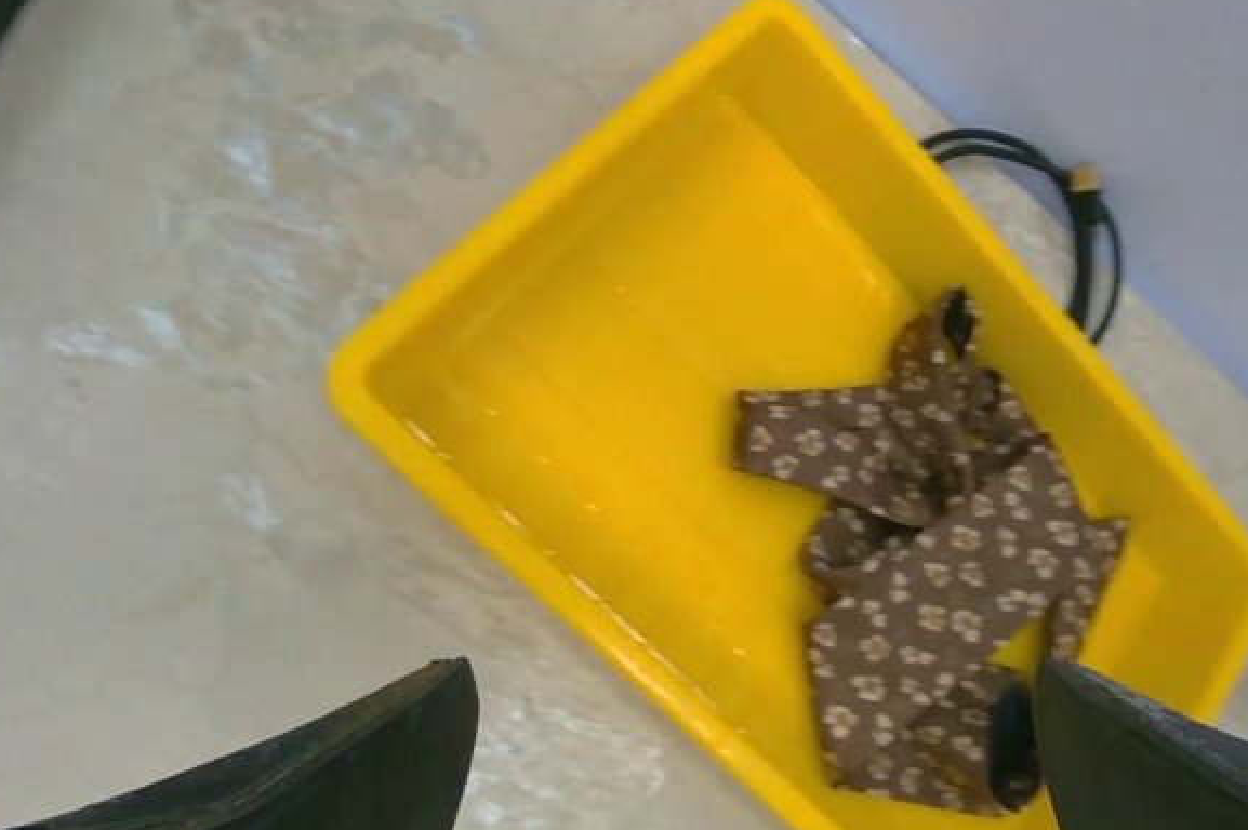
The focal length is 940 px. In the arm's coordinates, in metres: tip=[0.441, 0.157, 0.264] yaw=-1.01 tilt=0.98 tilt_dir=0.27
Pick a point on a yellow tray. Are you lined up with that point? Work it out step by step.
Yellow tray: pixel (714, 258)
Spot straight below the gripper: (500, 632)
Error right in the image ≈ 0.086 m
Error up in the image ≈ 0.165 m
Image right, in the arm's axes = (cos(yaw), sin(yaw)) = (cos(-1.01), sin(-1.01)) = (0.532, -0.847)
Image up, in the arm's axes = (-sin(yaw), cos(yaw)) = (0.847, 0.532)
Move = error right × image right + error up × image up = 0.086 × (0.532, -0.847) + 0.165 × (0.847, 0.532) = (0.186, 0.015) m
Target = tip + move = (0.441, 0.157) + (0.186, 0.015) = (0.627, 0.172) m
Distance to move = √(0.186² + 0.015²) = 0.187 m
Lined up (within 0.02 m)? 0.187 ≥ 0.02, so no
